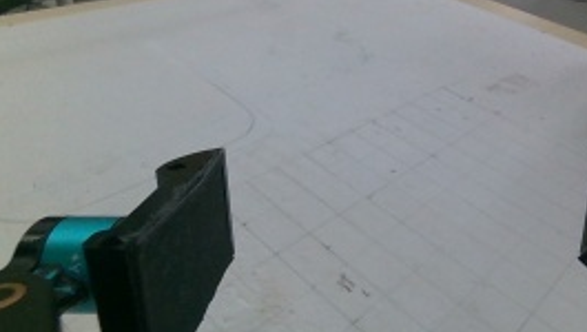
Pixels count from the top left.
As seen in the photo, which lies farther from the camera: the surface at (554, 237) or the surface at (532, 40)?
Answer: The surface at (532, 40)
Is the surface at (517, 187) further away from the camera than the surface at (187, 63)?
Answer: No
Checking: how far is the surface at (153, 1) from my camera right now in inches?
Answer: 18 inches
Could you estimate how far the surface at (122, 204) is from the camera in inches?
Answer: 9 inches
